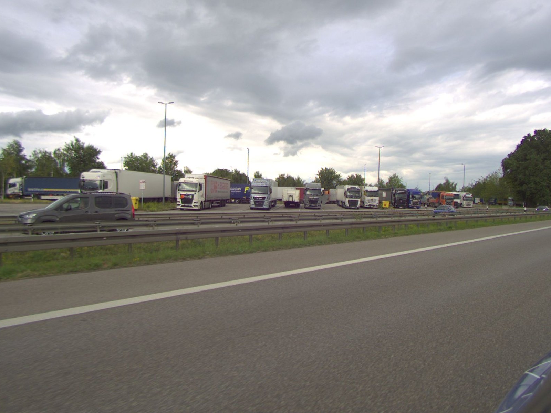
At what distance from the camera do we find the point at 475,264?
838 cm

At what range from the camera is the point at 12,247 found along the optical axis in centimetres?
671

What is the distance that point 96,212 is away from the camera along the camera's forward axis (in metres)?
14.0

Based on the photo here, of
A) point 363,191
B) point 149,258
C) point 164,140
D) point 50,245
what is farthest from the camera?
point 363,191

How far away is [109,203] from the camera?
14.8m

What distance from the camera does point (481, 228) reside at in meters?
20.6

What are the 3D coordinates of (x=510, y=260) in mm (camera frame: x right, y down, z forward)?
(6135, 1350, 9212)

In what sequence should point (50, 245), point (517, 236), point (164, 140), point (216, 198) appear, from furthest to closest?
point (216, 198)
point (164, 140)
point (517, 236)
point (50, 245)

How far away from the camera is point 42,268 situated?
22.5ft

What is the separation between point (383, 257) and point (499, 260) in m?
3.01

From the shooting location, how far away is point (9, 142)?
67.9 meters

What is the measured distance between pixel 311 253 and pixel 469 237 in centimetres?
916

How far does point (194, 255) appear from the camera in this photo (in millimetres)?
9090

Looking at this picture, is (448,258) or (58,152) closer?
(448,258)

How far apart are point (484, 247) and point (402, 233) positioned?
4877 millimetres

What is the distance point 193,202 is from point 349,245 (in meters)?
27.2

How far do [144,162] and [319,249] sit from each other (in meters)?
73.6

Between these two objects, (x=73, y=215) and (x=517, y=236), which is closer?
(x=73, y=215)

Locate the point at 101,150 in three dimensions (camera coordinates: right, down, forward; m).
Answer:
(-38.42, -11.95, 73.52)

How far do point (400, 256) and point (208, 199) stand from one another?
3539 centimetres

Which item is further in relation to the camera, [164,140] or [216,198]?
[216,198]

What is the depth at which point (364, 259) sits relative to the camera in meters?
9.00

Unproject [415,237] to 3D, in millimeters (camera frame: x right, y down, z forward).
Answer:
(6032, 1279, 15071)
